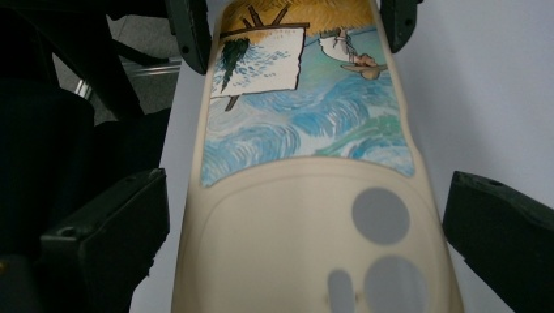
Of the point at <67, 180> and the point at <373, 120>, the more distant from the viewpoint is the point at <67, 180>.
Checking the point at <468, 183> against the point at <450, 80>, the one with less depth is the point at <468, 183>.
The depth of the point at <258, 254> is 3.5 in.
